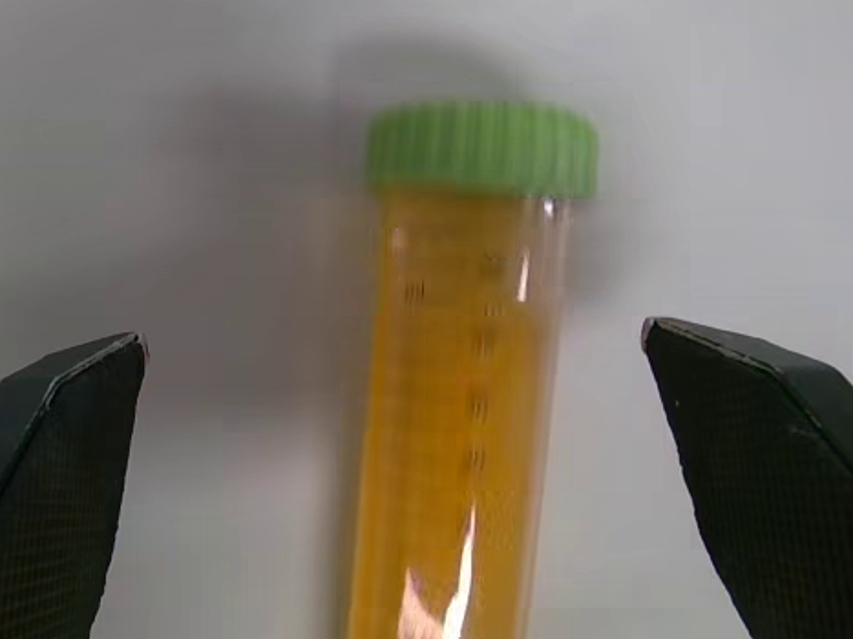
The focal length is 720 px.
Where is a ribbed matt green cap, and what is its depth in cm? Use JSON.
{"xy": [492, 148], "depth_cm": 10.6}
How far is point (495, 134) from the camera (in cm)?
10.5
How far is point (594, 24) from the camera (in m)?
0.13
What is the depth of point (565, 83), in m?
0.13
